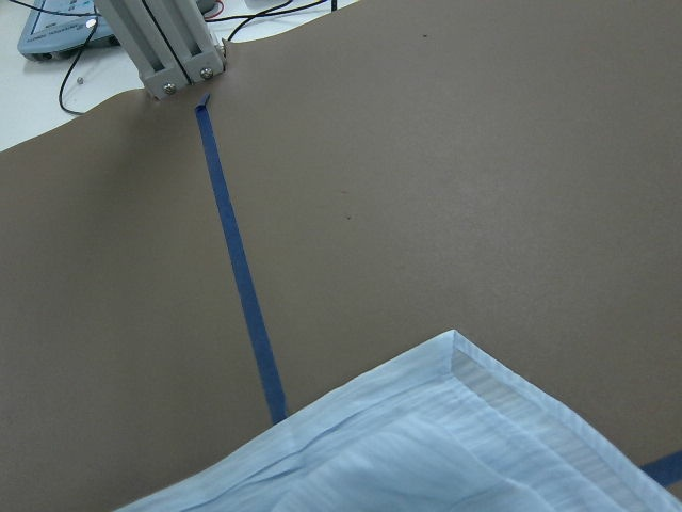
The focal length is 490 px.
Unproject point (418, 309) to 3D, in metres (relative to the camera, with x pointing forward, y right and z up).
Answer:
(0.268, 0.041, -0.030)

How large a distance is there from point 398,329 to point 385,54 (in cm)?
22.9

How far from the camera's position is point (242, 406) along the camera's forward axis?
0.858 ft

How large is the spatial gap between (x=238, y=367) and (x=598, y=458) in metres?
0.181

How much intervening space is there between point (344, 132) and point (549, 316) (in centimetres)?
18.6

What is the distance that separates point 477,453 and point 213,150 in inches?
10.78

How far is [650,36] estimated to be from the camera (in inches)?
13.10

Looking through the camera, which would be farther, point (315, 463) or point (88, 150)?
point (88, 150)

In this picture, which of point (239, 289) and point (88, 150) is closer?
point (239, 289)

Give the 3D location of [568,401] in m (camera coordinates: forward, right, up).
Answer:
(0.227, 0.104, -0.068)

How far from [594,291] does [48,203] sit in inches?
15.12

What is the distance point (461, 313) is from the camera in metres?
0.261

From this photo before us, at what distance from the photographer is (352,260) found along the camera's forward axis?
11.54 inches

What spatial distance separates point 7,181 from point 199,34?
0.202 meters

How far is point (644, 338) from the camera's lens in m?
0.234

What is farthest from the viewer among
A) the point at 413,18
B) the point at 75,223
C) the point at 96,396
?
the point at 413,18

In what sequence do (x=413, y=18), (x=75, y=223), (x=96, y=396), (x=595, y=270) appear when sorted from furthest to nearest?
(x=413, y=18)
(x=75, y=223)
(x=96, y=396)
(x=595, y=270)

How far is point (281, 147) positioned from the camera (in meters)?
0.357

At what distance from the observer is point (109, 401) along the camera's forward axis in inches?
11.04

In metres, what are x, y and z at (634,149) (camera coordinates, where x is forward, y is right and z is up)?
(0.289, 0.172, 0.061)

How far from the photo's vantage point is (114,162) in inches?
15.31

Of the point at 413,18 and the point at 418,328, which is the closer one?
the point at 418,328

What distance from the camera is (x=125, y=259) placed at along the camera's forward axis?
0.334 meters
